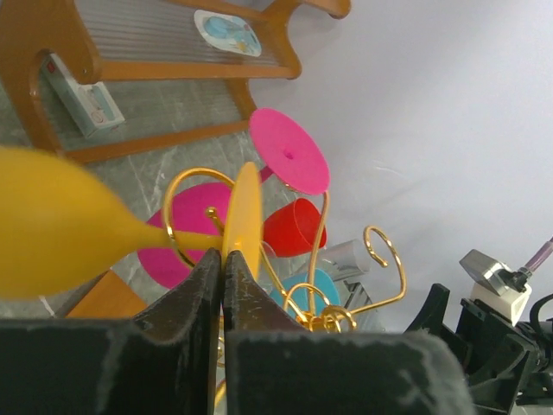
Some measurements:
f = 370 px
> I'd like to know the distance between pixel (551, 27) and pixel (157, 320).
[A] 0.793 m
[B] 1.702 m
A
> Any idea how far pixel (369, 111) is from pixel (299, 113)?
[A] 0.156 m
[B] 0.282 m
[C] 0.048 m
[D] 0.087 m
A
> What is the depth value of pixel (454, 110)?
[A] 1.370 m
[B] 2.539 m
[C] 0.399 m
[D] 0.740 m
D
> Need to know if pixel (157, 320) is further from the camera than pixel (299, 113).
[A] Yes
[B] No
B
